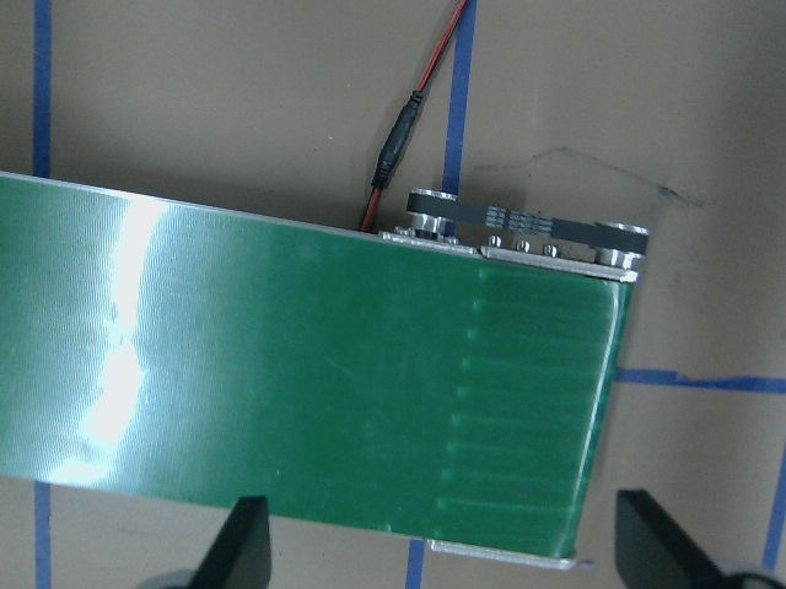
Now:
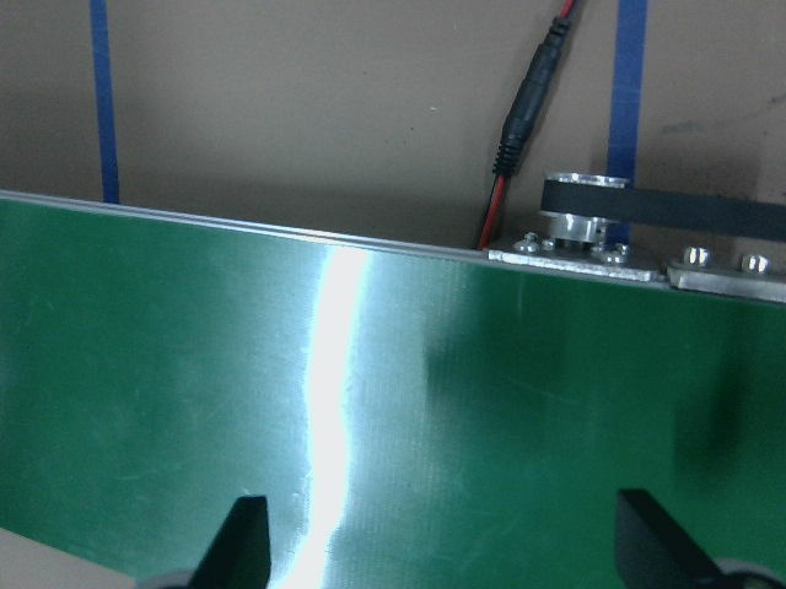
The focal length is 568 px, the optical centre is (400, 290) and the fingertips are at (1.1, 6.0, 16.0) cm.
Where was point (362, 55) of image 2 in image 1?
[278, 94]
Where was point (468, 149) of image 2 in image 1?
[354, 167]
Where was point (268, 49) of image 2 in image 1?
[200, 78]
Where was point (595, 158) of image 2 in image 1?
[435, 181]
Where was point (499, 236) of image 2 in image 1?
[372, 226]
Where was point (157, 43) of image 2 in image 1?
[100, 57]
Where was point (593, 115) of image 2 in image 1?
[434, 155]
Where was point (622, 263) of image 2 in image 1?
[457, 243]
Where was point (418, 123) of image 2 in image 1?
[319, 146]
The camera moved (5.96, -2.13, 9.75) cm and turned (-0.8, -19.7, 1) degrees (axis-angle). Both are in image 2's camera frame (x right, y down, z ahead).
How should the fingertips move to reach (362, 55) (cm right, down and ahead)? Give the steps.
Match in image 1: (278, 94)
Lens distortion: small
Without the rotation = (278, 94) rotated by (0.8, 19.7, -1) degrees = (472, 88)
Disparity in x = 472 - 362 = 110 px
Pixels from centre = 472 - 400 = 72 px
Depth = (focal length · move right - pixels from centre · move ahead) / disparity = (568 · 5.96 - 72 · 9.75) / 110 = (3385.28 - 702) / 110 = 2683.28 / 110 = 24.4 cm
Right of the camera = (x - centre x) · depth / focal length = (362 - 400) · 24.4 / 568 = -1.6 cm
Down from the camera = (y - centre y) · depth / focal length = (55 - 290) · 24.4 / 568 = -10.1 cm
Offset = (right, down, depth) - fingertips = (-1.6, -10.1, 24.4) - (1.1, 6.0, 16.0) = (-2.7, -16.1, 8.4) cm
Is that point where the fingertips would close? no
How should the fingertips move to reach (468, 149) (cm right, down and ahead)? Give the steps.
Match in image 1: (354, 167)
Lens distortion: small
Without the rotation = (354, 167) rotated by (0.8, 19.7, -1) degrees = (551, 154)
Disparity in x = 551 - 468 = 83 px
Pixels from centre = 551 - 400 = 151 px
Depth = (focal length · move right - pixels from centre · move ahead) / disparity = (568 · 5.96 - 151 · 9.75) / 83 = (3385.28 - 1472.25) / 83 = 1913.03 / 83 = 23.0 cm
Right of the camera = (x - centre x) · depth / focal length = (468 - 400) · 23.0 / 568 = 2.8 cm
Down from the camera = (y - centre y) · depth / focal length = (149 - 290) · 23.0 / 568 = -5.7 cm
Offset = (right, down, depth) - fingertips = (2.8, -5.7, 23.0) - (1.1, 6.0, 16.0) = (1.7, -11.7, 7.0) cm
Is that point where the fingertips would close? no
